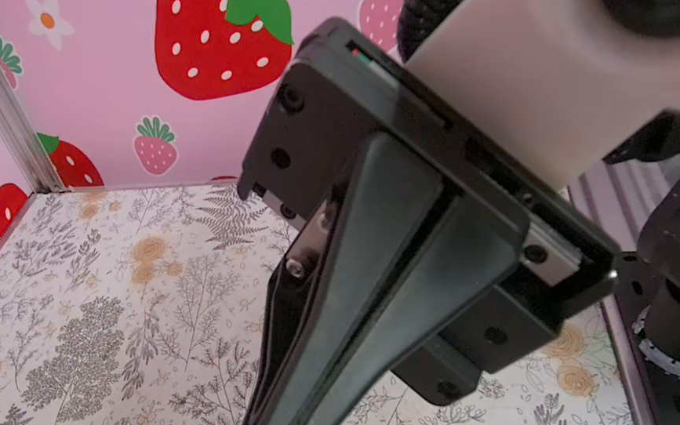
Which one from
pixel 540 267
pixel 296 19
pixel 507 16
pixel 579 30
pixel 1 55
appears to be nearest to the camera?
pixel 579 30

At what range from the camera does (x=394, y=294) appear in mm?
120

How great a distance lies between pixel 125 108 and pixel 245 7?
225 millimetres

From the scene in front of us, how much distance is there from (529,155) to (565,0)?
57 mm

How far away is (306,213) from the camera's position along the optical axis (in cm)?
16.9

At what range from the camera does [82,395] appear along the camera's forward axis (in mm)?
472

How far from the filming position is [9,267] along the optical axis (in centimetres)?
62.9

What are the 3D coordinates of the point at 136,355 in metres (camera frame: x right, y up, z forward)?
(-0.213, -0.138, 0.505)

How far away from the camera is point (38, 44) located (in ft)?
2.226

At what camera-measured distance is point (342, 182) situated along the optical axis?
140mm

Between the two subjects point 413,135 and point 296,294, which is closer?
point 413,135

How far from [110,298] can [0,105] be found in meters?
0.349

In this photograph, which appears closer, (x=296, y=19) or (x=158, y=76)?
(x=296, y=19)

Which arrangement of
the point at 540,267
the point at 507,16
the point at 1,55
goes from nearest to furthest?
the point at 507,16, the point at 540,267, the point at 1,55

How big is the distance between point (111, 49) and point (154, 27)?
7.0 centimetres

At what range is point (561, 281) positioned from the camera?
0.157 metres

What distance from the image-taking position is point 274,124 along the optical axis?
151 millimetres

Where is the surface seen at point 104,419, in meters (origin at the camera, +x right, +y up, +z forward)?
(-0.225, -0.183, 0.452)

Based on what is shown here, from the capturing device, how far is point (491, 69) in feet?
0.451

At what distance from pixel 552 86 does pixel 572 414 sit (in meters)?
0.373

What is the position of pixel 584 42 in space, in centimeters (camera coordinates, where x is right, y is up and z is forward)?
(3.9, 2.5, 10.0)

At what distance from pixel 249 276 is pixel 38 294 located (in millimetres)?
265

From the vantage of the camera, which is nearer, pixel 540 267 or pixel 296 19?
pixel 540 267
